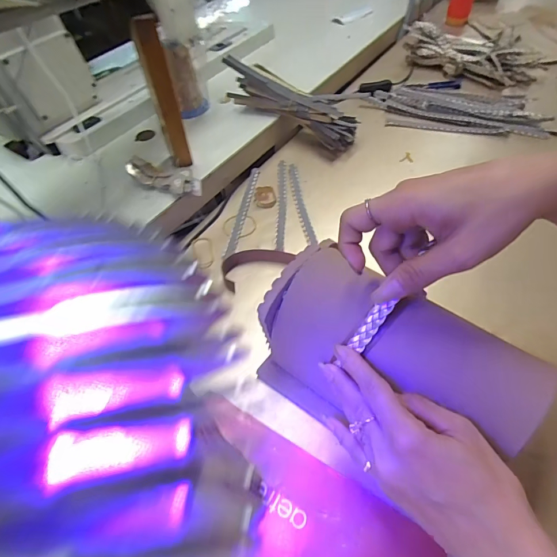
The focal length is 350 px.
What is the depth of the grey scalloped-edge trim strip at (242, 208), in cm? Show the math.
Endpoints: (257, 168), (228, 257)
Physical size ≈ 13.5 cm
Apparent size = sqrt((257 - 228)^2 + (257 - 168)^2) = 94 px
Depth = focal length * physical size / apparent size = 350 * 13.5 / 94 = 50.3 cm
